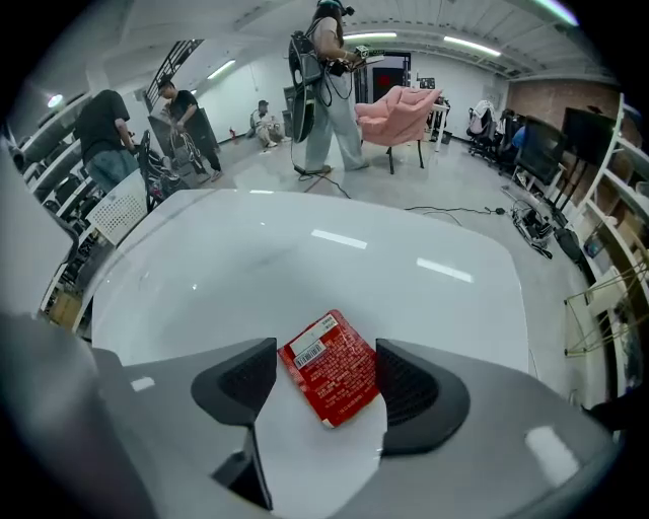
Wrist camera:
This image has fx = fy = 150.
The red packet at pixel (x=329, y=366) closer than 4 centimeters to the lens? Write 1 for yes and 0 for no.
0

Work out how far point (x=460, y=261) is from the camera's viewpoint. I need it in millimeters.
Approximately 136 millimeters.

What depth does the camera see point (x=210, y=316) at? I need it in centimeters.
That's 13.1 centimeters.

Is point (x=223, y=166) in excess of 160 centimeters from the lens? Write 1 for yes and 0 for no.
1

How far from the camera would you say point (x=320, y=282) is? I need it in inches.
Approximately 5.6 inches.

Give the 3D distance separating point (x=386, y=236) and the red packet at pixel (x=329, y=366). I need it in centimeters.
14.3 centimeters

